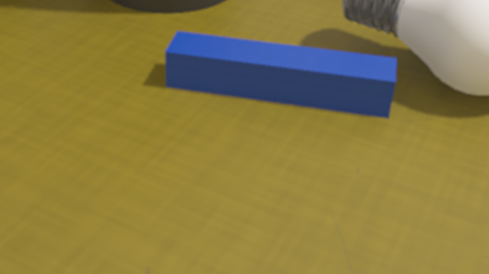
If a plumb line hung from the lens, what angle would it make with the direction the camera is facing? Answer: 52 degrees
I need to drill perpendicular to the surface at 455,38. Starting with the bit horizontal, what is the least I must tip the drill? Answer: 14 degrees
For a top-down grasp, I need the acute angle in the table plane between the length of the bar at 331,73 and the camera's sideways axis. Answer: 11 degrees
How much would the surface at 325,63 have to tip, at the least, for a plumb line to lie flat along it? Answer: 90 degrees
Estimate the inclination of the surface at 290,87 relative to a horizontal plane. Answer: 90 degrees
